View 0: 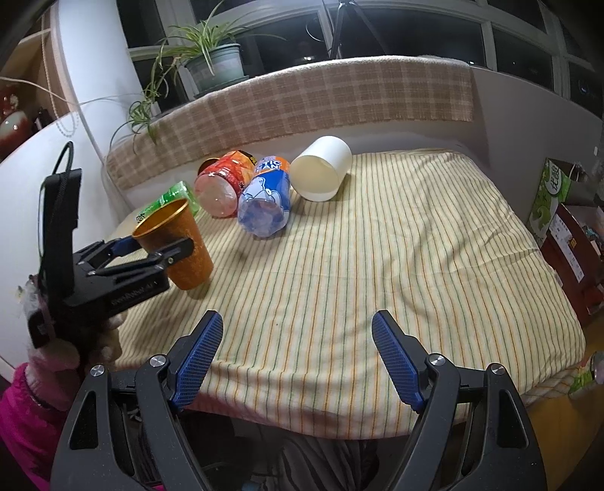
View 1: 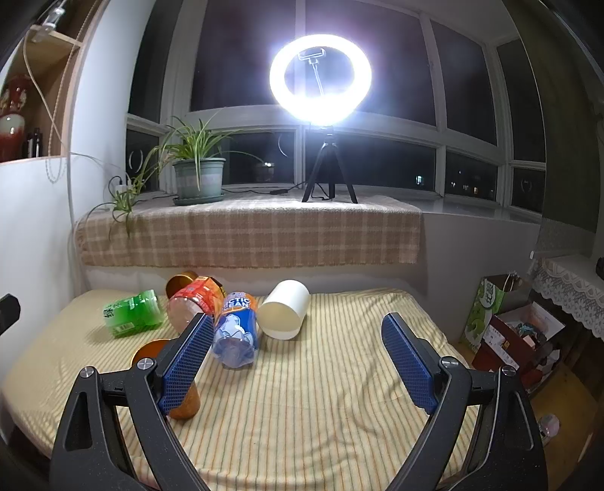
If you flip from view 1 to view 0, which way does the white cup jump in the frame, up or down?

Up.

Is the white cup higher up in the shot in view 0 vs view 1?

Yes.

